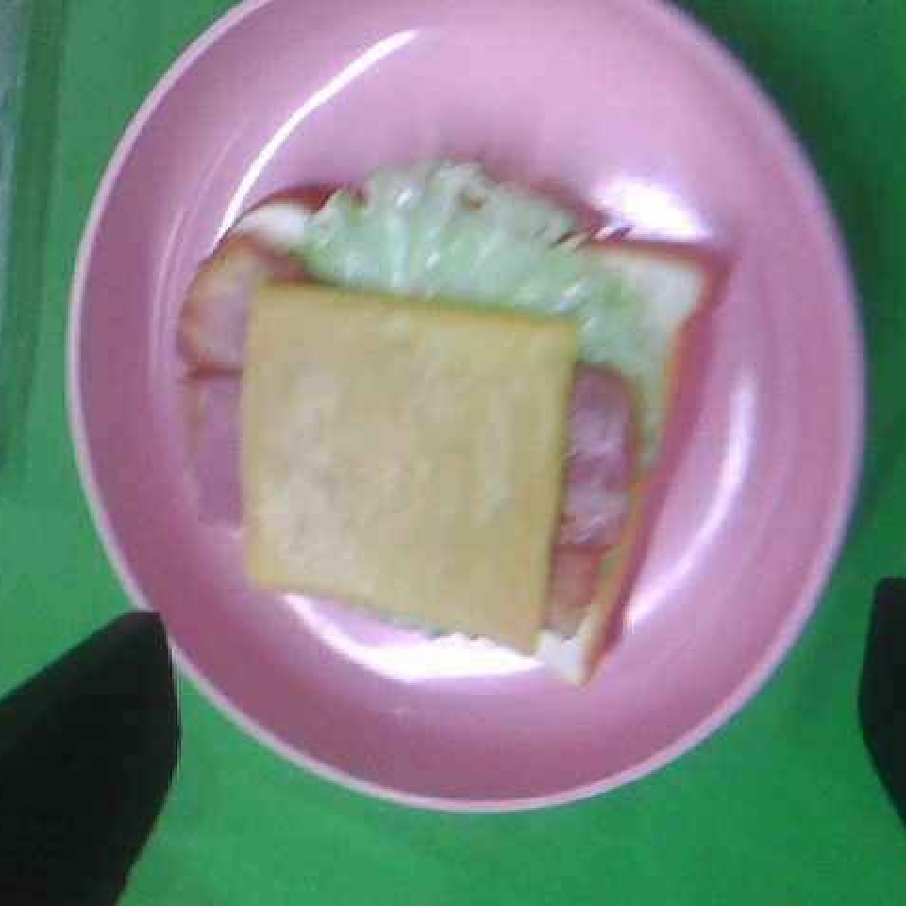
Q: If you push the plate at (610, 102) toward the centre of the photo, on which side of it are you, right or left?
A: right
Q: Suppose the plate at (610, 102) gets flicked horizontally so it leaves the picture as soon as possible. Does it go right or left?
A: right
